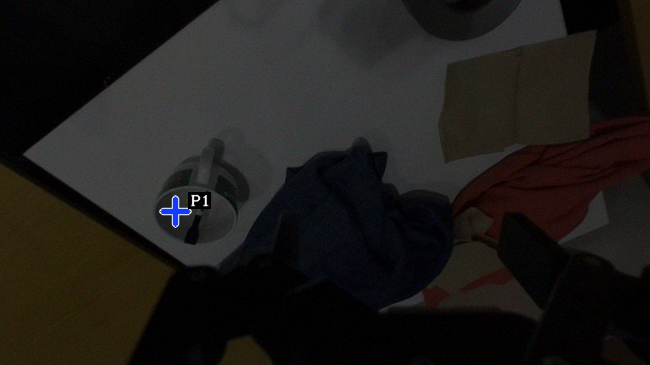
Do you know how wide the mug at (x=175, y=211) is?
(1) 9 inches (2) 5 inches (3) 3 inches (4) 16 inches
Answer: (2) 5 inches
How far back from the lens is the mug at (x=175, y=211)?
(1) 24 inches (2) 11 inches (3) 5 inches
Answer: (1) 24 inches
